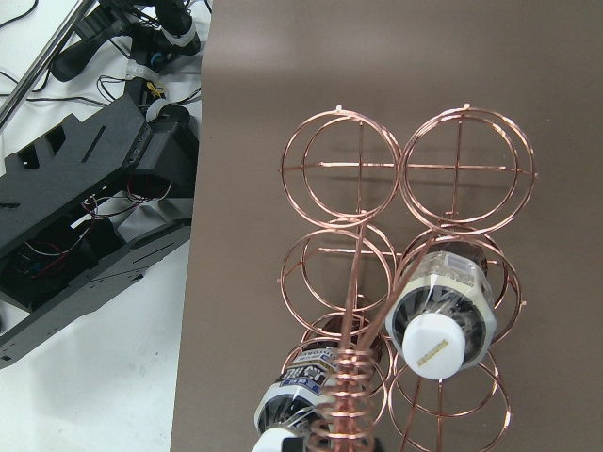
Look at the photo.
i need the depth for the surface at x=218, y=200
Measured from the camera, the surface at x=218, y=200 is 0.481 m away.
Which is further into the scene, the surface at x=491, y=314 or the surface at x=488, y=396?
Comparing the surface at x=491, y=314 with the surface at x=488, y=396, the object at greater depth is the surface at x=488, y=396.
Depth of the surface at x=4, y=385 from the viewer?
Measured from the camera, the surface at x=4, y=385 is 0.719 m away.
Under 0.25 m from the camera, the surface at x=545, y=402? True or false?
False.
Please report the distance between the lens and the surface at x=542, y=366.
The scene depth at the surface at x=542, y=366 is 0.415 m.
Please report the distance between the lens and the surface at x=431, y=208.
The z-distance from the camera to the surface at x=431, y=208 is 0.430 m.
